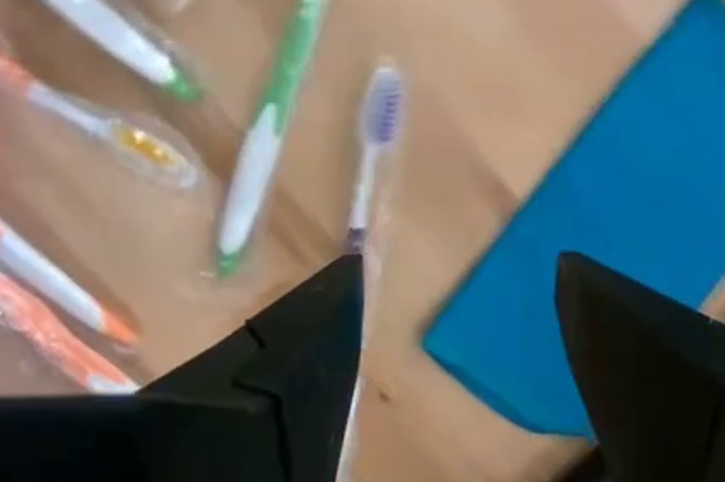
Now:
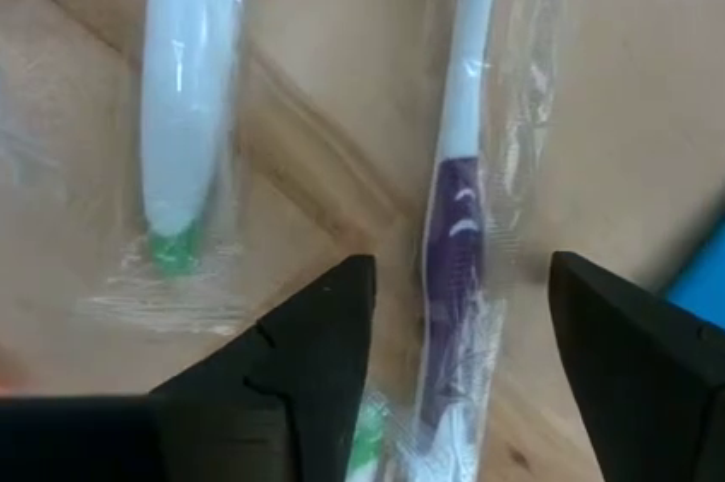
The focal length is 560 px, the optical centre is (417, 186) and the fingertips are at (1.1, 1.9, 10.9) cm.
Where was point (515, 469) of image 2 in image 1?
[381, 402]
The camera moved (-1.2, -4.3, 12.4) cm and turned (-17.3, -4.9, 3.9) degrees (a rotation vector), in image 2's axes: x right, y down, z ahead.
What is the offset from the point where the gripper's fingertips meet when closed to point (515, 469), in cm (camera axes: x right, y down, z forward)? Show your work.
In image 1: (381, 402)
Lens distortion: small
Corrected for the turn = (381, 402) rotated by (17.3, 4.9, -3.9) degrees = (438, 223)
Disparity in y = 223 − 469 = -246 px
Pixels from centre = 223 − 186 = 37 px
Depth = (focal length × move down − pixels from centre × move ahead) ÷ disparity = (560 × (-4.3) − 37 × 12.4) ÷ (-246) = (-2408 − 458.8) ÷ (-246) = -2866.8 ÷ (-246) = 11.7 cm
Right of the camera = (x − centre x) × depth ÷ focal length = (515 − 417) × 11.7 ÷ 560 = 2.0 cm
Down from the camera = (y − centre y) × depth ÷ focal length = (469 − 186) × 11.7 ÷ 560 = 5.9 cm
Offset = (right, down, depth) − fingertips = (2.0, 5.9, 11.7) − (1.1, 1.9, 10.9) = (0.9, 4.0, 0.8) cm
Is that point where the fingertips would close? no
